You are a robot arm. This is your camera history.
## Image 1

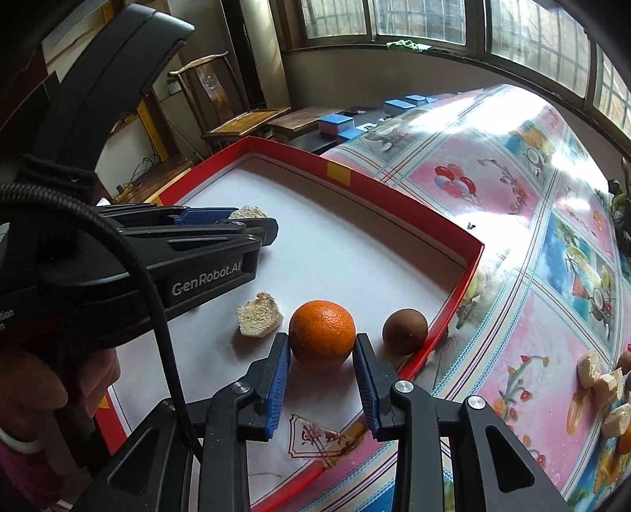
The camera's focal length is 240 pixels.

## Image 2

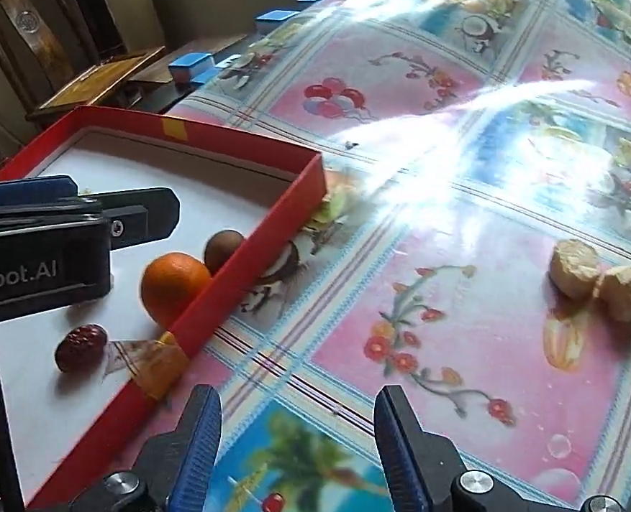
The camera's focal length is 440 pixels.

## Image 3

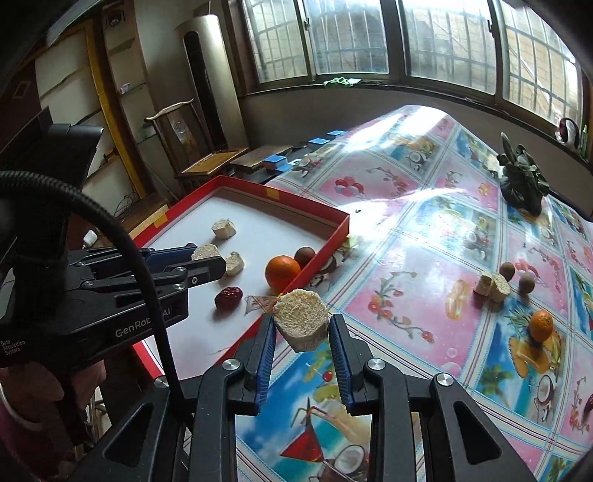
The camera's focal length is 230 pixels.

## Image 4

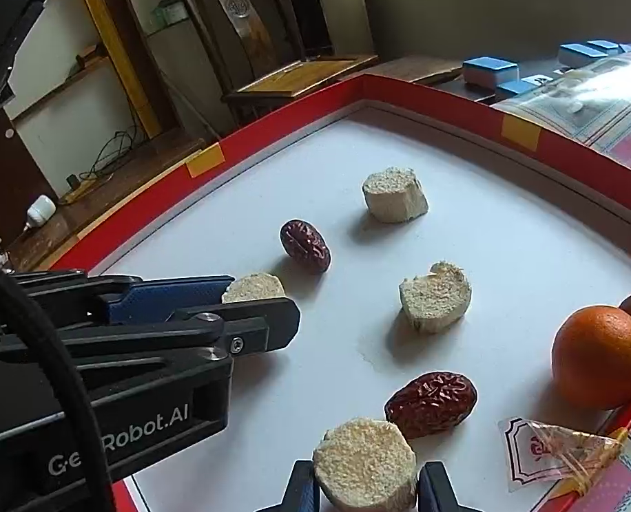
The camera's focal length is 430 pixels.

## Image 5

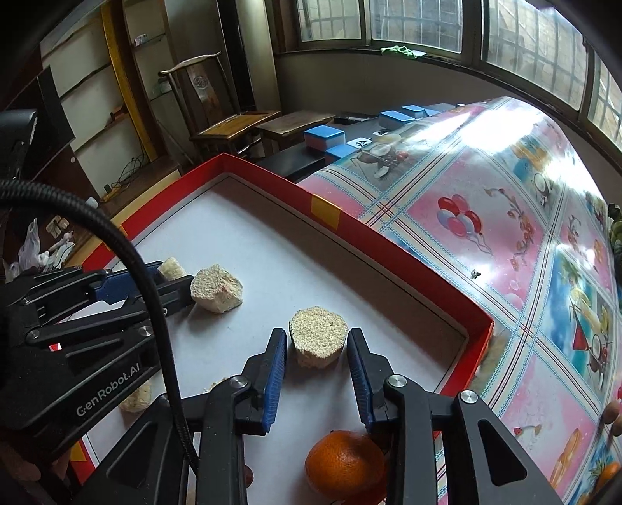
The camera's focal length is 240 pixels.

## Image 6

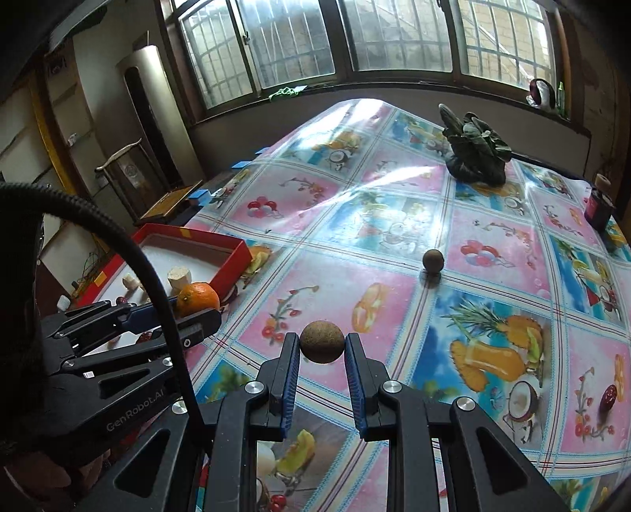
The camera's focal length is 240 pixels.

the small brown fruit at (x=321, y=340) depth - 11.4 cm
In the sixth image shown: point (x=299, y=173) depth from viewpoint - 36.4 cm
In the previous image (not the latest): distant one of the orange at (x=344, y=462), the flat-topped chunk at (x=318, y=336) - The flat-topped chunk
